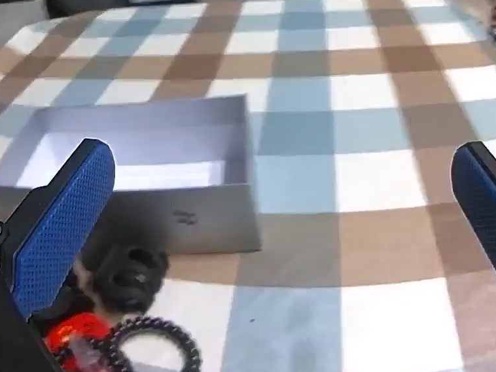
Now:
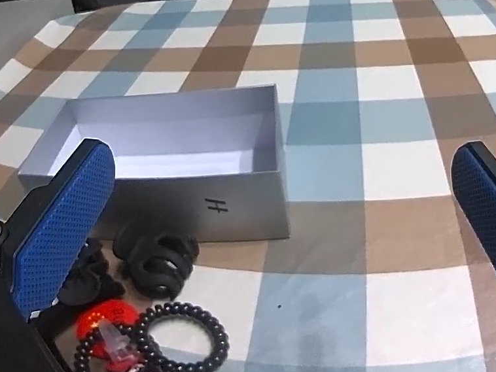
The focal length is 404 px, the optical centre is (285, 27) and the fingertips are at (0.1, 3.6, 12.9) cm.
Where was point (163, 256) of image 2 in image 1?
[133, 269]
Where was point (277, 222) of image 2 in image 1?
[249, 235]
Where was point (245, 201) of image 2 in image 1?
[214, 214]
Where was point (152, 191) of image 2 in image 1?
[122, 203]
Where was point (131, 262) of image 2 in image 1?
[100, 275]
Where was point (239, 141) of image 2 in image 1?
[210, 152]
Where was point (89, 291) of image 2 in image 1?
[61, 304]
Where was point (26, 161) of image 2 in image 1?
out of view
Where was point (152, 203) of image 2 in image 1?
[121, 216]
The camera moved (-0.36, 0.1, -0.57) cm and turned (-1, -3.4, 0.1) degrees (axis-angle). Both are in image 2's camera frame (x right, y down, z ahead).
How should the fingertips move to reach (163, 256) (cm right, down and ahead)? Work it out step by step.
Same point in image 1: (133, 269)
Lens distortion: too large to triangulate
Estimated depth ≈ 20.2 cm
Right of the camera ≈ -7.2 cm
Down from the camera ≈ 13.4 cm
Offset = (right, down, depth) - fingertips = (-7.2, 13.4, 20.2) - (0.1, 3.6, 12.9) = (-7.3, 9.8, 7.3) cm
Is that point where the fingertips would close? no
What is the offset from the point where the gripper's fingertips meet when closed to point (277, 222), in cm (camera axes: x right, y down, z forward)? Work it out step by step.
Same point in image 1: (249, 235)
Lens distortion: too large to triangulate
Estimated depth ≈ 23.3 cm
Right of the camera ≈ -0.5 cm
Down from the camera ≈ 12.3 cm
Offset = (right, down, depth) - fingertips = (-0.5, 12.3, 23.3) - (0.1, 3.6, 12.9) = (-0.6, 8.7, 10.4) cm
Is that point where the fingertips would close? no
